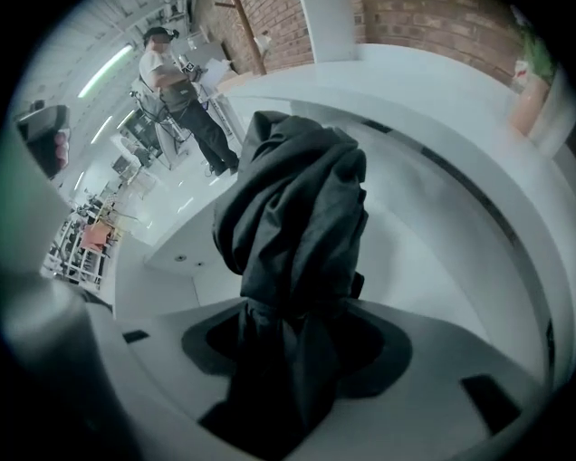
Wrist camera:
What's the camera's distance to pixel (255, 153)? [millimeters] Number only.
=> 82
how far is it pixel (254, 220) to pixel (220, 166)
[millimeters] Number only.
=> 1549
Is the gap between the camera and pixel (235, 194) smaller than 150 mm? (Y/N)
=> Y
What distance separates pixel (254, 220) from the camera? [millimeters] Number only.
=> 75
Which is closer to the camera if you compare pixel (187, 186) and pixel (260, 128)?
=> pixel (260, 128)
Pixel (228, 164) from pixel (235, 194), distance? [millimeters] Number only.
=> 1418
